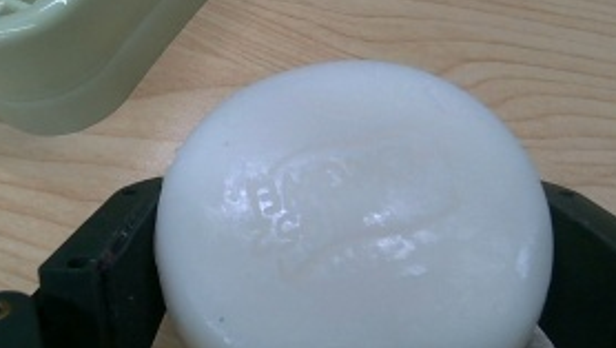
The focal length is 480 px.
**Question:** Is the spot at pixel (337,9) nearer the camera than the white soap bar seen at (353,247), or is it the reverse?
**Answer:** The white soap bar seen at (353,247)

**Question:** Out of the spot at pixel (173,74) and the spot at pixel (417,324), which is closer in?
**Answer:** The spot at pixel (417,324)

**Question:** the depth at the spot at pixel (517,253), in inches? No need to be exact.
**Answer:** About 3 inches

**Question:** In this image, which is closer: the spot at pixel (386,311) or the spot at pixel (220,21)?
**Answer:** The spot at pixel (386,311)

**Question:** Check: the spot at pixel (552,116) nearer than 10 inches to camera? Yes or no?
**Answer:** Yes

